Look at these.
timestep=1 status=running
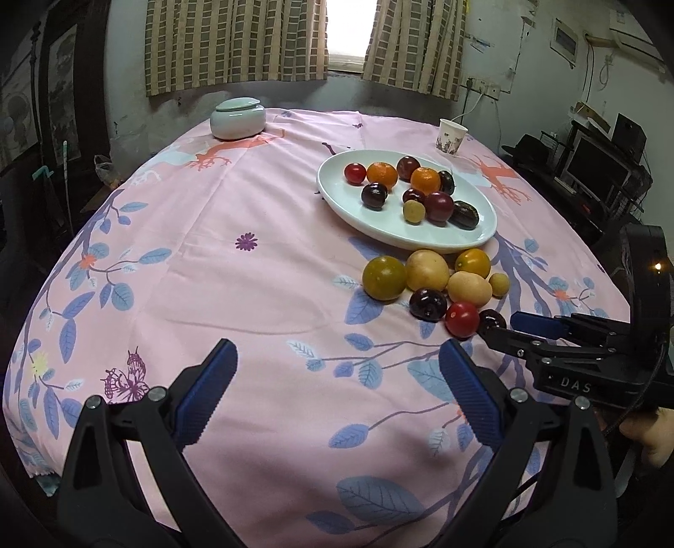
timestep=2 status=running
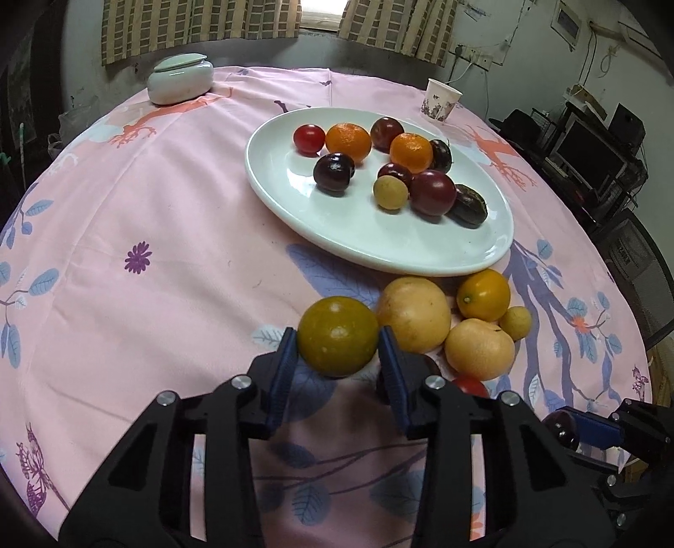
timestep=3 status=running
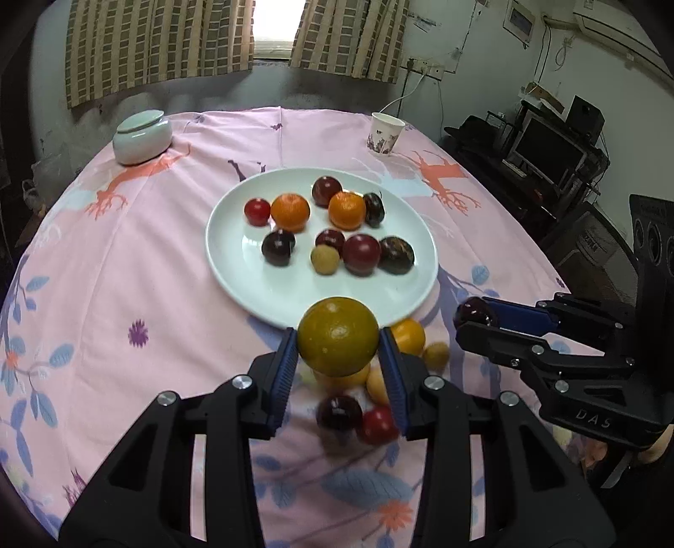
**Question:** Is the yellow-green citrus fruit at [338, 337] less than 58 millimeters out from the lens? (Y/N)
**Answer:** N

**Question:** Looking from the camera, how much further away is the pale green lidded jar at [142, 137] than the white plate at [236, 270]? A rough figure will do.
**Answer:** 97 millimeters

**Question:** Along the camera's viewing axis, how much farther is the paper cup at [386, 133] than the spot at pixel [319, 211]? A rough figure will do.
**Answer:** 130 millimeters

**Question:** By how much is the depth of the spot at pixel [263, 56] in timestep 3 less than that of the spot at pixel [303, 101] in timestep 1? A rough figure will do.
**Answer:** 271 millimeters

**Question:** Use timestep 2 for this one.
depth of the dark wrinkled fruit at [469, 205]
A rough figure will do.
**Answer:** 207 millimeters

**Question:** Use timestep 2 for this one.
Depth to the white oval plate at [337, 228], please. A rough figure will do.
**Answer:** 187 millimeters

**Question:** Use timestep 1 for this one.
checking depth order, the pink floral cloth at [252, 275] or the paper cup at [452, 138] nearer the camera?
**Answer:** the pink floral cloth

